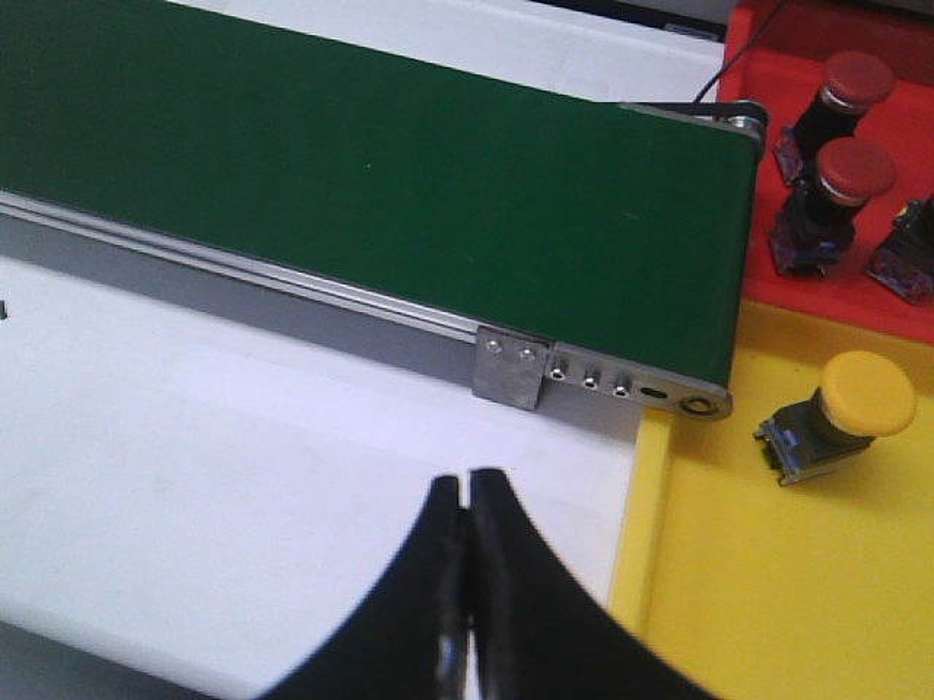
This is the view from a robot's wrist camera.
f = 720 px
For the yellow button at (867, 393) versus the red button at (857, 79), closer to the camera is the yellow button.
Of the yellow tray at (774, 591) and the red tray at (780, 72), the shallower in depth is the yellow tray.
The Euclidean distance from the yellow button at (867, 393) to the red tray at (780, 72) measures 295 mm.
